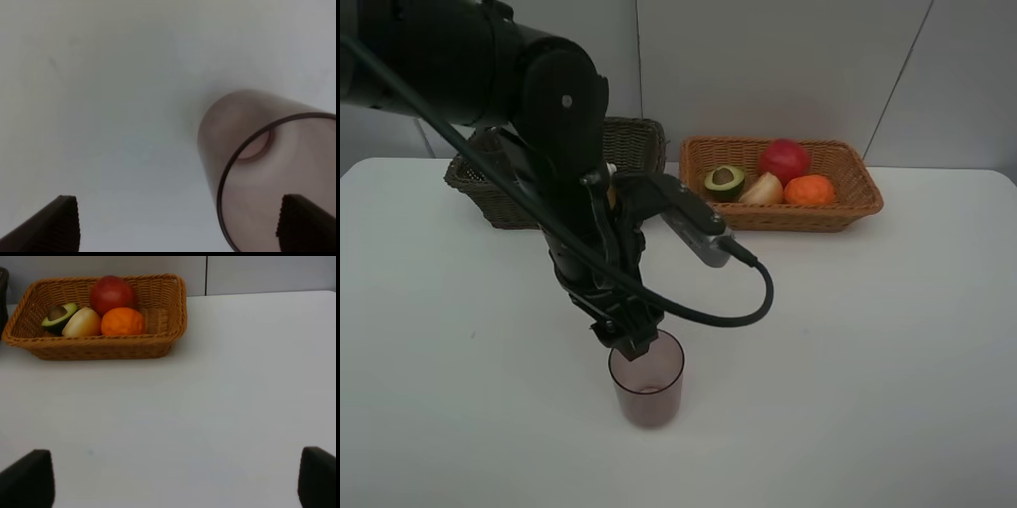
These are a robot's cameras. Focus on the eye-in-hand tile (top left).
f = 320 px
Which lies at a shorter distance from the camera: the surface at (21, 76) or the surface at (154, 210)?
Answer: Looks like the surface at (21, 76).
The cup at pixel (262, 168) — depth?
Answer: I'd say 21.6 cm.
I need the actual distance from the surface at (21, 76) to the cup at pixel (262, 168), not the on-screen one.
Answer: The distance is about 16.5 cm.
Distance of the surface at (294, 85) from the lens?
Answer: Looks like 21.2 cm.
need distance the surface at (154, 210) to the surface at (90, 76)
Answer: approx 10.1 cm
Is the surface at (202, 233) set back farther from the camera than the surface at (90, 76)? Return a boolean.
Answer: true
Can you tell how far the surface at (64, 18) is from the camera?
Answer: Approximately 19.0 cm.
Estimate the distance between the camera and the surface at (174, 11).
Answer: That's 19.4 cm.
